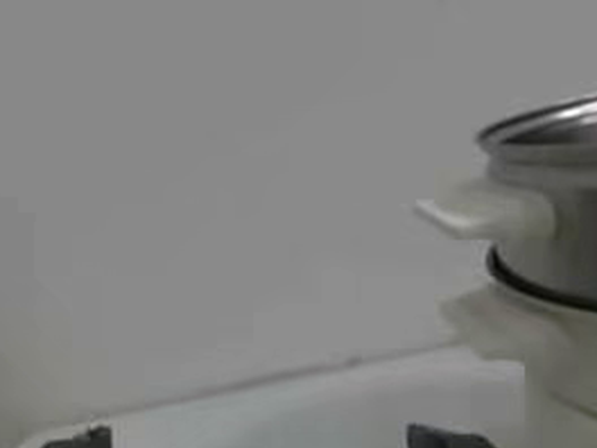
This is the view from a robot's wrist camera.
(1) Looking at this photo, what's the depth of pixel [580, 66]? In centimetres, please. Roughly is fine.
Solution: 70 cm
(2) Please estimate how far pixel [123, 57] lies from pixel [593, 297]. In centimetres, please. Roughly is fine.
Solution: 46 cm
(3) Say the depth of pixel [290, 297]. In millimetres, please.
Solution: 711 mm
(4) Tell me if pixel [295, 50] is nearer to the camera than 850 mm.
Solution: Yes
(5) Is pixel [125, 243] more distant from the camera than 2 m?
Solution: No
